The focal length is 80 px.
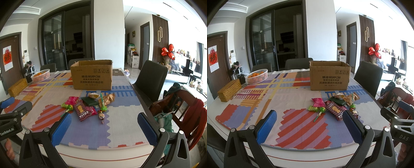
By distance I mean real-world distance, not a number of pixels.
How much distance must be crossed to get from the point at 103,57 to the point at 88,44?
0.50 m

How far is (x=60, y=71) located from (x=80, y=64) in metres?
0.51

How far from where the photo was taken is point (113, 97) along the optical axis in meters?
0.35

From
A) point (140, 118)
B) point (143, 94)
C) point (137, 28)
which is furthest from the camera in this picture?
point (137, 28)

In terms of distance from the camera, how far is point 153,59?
209.9 cm

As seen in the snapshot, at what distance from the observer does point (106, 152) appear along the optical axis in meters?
0.17

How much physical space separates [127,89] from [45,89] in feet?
1.93

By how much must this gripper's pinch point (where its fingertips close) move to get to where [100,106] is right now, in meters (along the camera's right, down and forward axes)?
(-0.018, 0.037, 0.204)

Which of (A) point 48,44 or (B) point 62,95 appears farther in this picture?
(A) point 48,44

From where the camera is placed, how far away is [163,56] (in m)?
1.91

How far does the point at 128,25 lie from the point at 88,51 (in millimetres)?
3542

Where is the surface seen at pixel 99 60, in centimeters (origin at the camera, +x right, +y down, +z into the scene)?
(-3.4, -18.8, 51.0)

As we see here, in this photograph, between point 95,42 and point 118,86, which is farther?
point 95,42

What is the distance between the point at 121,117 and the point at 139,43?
370.7cm

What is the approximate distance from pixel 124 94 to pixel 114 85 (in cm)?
12.2

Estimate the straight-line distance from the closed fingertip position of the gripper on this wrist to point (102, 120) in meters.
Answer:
0.17

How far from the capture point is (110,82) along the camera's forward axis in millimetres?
429

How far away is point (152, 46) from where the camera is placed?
1.97m

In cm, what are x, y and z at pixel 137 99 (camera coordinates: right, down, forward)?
(16.4, 5.2, 37.9)

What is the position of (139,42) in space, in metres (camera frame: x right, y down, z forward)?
(1.574, -2.104, 2.932)

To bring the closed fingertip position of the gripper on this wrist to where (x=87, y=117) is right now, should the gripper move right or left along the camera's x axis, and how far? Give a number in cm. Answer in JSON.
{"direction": "left", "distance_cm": 6.4}

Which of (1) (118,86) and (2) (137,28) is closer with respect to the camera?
(1) (118,86)

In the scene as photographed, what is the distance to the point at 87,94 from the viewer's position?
42.9cm

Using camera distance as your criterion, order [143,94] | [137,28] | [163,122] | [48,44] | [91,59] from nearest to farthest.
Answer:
[163,122] < [143,94] < [91,59] < [48,44] < [137,28]

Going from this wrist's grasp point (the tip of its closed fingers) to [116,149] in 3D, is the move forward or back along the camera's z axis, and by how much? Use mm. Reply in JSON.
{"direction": "forward", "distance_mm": 47}

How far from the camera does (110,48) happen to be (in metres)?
1.42

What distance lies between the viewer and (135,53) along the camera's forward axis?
11.087 feet
